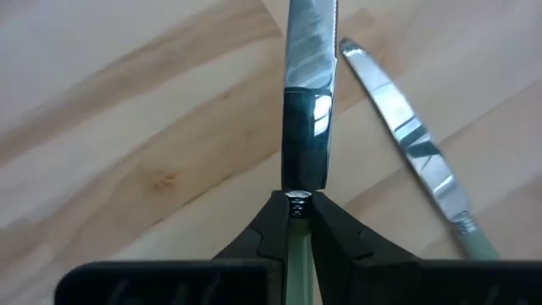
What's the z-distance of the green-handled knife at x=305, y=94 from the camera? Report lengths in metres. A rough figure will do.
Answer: 0.10 metres.
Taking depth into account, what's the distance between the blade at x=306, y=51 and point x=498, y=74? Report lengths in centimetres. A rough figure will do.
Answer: 13 centimetres.
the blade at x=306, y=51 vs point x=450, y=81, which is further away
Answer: Point x=450, y=81.
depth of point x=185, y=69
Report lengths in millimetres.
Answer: 146 millimetres.
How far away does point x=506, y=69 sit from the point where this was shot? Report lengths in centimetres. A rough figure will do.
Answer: 16 centimetres.
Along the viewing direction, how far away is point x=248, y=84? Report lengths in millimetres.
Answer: 148 millimetres.
